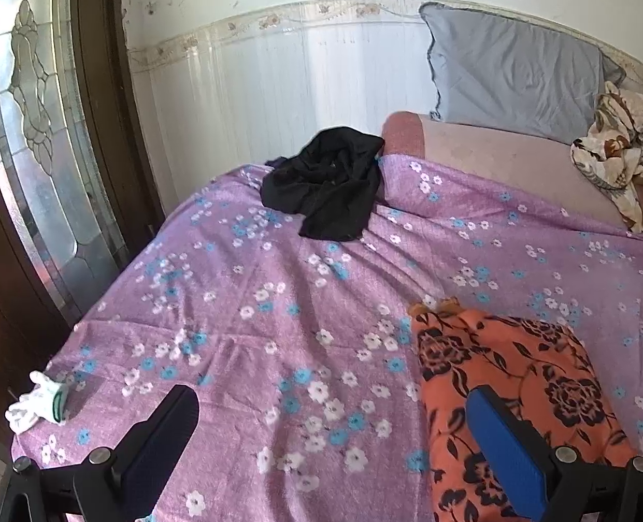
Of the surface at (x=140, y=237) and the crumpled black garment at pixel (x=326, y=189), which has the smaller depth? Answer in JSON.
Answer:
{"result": "crumpled black garment at pixel (x=326, y=189)"}
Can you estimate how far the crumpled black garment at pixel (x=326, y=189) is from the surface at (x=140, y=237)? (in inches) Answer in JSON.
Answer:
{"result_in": 29.8}
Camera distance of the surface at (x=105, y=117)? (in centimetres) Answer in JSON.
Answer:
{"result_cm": 77.0}
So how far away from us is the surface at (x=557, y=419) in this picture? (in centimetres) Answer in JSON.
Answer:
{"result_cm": 20.9}
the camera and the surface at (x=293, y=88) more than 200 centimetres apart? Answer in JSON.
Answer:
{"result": false}
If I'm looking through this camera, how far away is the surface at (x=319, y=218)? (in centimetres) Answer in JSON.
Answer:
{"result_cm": 61.8}
